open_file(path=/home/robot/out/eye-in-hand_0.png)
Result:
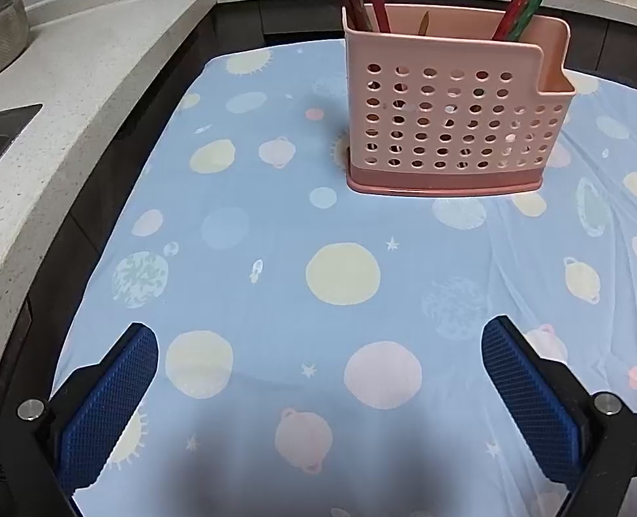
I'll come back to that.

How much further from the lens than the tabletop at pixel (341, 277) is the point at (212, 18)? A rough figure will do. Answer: about 33 centimetres
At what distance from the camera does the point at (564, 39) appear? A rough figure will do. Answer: about 25 centimetres
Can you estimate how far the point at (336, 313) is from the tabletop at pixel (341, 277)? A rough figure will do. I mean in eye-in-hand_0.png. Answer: about 3 centimetres
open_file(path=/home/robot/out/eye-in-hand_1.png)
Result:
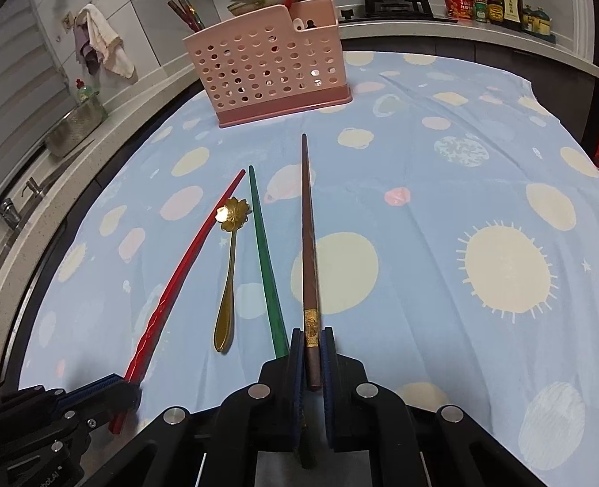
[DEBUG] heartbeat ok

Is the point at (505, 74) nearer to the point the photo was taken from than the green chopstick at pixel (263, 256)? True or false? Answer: false
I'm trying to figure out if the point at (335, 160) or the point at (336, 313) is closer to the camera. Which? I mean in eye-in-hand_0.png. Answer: the point at (336, 313)
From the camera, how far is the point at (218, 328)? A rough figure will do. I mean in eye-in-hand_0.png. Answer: about 27 centimetres
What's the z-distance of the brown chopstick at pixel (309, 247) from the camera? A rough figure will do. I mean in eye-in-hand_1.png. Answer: about 17 centimetres
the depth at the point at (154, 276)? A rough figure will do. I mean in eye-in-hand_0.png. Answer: about 30 centimetres
